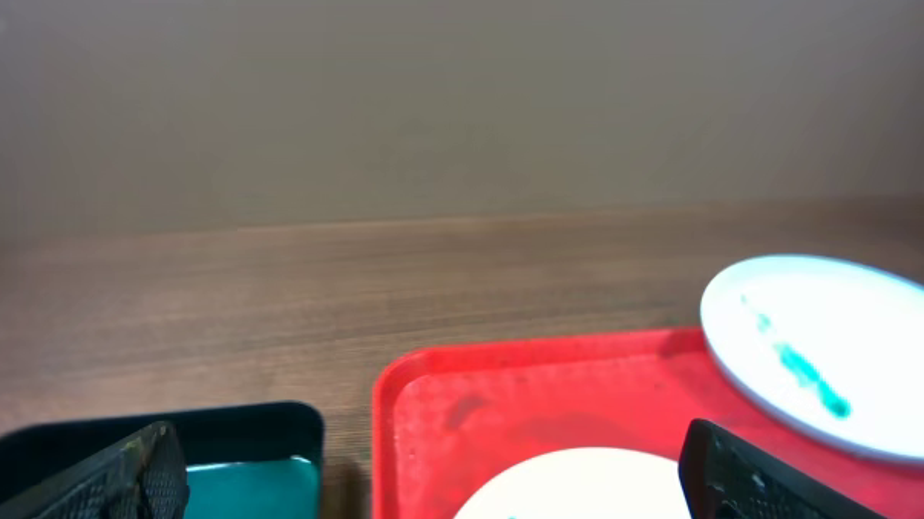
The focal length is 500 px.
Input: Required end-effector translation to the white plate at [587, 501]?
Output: Right 83 millimetres, then down 156 millimetres, then forward 114 millimetres.
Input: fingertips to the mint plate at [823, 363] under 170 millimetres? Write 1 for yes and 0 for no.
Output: 0
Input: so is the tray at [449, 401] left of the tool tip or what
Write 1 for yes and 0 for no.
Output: 0
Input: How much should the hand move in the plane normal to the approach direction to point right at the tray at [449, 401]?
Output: Right 10 millimetres, then down 157 millimetres.
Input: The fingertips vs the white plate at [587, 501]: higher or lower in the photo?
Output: Higher.
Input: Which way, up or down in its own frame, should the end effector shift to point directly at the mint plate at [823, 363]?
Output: Down.
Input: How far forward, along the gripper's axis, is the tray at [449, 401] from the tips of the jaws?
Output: 196 millimetres.
